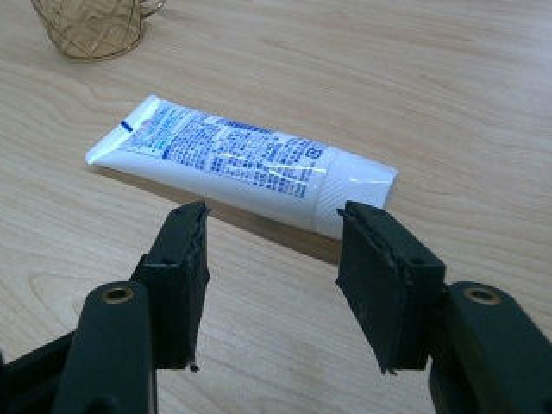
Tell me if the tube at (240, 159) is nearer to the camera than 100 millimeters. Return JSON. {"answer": false}
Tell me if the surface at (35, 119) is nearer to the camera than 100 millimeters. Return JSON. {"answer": false}
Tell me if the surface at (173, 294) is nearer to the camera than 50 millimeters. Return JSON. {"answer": false}
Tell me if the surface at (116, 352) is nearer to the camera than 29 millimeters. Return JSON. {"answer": false}
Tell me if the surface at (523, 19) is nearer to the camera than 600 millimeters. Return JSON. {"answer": true}
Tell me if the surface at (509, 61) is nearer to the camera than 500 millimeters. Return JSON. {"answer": true}
